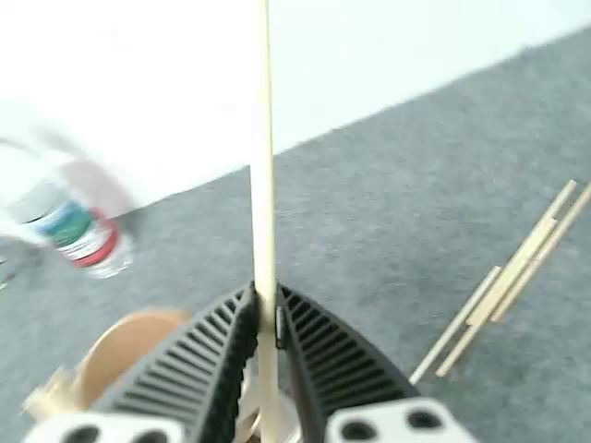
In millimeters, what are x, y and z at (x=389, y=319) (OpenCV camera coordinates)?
(88, 90, 387)

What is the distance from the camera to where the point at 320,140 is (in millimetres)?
535

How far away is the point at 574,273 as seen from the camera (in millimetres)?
372

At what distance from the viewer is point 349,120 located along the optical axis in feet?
1.780

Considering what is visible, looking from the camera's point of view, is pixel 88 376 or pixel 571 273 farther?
pixel 571 273

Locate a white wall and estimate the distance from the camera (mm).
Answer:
(139,75), 413 mm

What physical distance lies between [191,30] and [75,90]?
0.417 feet

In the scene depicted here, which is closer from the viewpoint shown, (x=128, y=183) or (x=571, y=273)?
(x=571, y=273)

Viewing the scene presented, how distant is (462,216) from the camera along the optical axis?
16.85 inches

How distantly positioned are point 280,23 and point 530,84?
1.027 ft

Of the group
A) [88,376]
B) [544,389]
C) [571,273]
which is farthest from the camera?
[571,273]

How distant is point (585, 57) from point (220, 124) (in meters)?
0.453

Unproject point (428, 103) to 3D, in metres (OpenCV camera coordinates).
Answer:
(0.169, -0.150, 0.528)

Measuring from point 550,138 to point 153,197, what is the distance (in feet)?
1.541

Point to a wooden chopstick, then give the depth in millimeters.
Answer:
(265, 166), 116 millimeters

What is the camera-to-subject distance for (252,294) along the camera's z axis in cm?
12.2

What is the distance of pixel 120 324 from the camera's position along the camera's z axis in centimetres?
23.1

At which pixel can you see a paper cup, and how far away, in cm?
[125, 346], 24.0 cm

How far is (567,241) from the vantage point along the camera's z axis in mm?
390

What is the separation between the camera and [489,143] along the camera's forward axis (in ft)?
1.546
